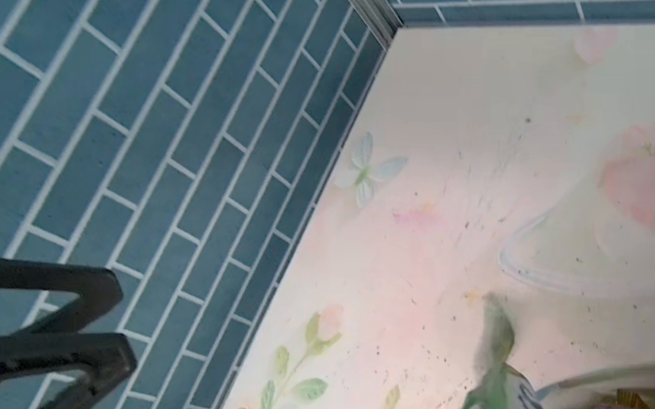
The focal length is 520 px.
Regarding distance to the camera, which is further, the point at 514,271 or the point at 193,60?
the point at 193,60

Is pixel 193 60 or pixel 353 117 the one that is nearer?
pixel 193 60

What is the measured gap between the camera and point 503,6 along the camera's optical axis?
698 mm

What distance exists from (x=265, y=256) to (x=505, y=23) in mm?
448

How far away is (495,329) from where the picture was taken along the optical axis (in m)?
0.486

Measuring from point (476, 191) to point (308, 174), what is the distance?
0.299 meters

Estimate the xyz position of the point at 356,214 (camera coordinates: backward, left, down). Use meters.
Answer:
(-0.698, -0.044, 0.015)

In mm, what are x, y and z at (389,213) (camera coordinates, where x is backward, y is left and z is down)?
(-661, -82, 13)

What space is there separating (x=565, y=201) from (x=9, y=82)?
53.1cm

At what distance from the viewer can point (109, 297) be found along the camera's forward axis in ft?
0.829

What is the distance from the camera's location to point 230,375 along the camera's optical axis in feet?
2.525

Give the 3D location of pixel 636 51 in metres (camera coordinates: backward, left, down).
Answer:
(-0.533, -0.335, -0.160)

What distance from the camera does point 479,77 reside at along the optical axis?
2.189ft

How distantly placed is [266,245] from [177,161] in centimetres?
15.9

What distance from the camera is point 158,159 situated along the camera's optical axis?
0.679 m

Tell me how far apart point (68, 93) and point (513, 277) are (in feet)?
1.545

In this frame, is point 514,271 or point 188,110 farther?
point 188,110

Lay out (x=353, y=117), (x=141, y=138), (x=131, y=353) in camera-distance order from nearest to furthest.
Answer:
(x=131, y=353), (x=141, y=138), (x=353, y=117)

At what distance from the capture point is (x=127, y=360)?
204 millimetres

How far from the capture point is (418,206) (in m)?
0.635

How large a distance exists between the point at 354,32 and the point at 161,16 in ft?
0.928

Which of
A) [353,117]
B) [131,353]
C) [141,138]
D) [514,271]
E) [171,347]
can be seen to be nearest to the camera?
[131,353]

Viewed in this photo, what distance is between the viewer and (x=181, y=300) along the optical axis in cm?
71.4
